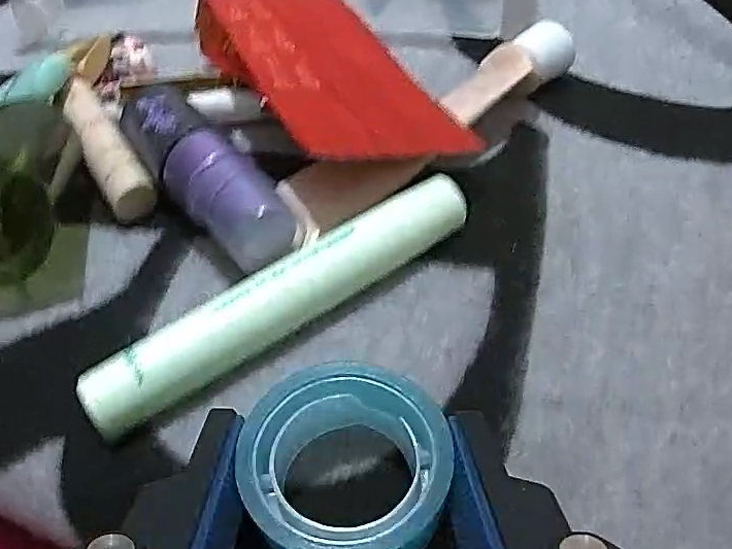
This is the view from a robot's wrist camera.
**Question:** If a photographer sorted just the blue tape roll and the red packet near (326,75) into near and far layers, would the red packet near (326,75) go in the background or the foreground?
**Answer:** the background

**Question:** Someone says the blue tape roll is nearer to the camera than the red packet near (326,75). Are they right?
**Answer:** yes

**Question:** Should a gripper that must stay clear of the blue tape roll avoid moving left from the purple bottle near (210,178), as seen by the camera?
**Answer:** no

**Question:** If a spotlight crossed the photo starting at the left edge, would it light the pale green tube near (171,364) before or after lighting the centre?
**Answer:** before

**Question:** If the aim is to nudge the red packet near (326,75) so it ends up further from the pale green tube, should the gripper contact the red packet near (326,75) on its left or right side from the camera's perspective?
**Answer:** left

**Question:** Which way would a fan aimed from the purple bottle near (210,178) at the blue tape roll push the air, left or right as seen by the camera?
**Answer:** right

